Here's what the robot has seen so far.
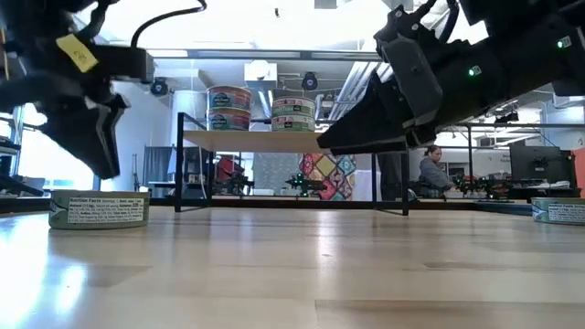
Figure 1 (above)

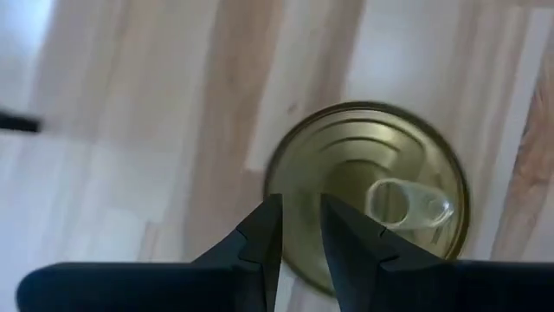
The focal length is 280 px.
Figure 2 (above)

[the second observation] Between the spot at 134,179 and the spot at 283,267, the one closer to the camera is the spot at 283,267.
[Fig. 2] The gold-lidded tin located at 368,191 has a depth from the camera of 14.5 cm.
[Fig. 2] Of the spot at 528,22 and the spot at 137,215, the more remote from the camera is the spot at 137,215.
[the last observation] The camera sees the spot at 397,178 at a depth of 14.3 cm.
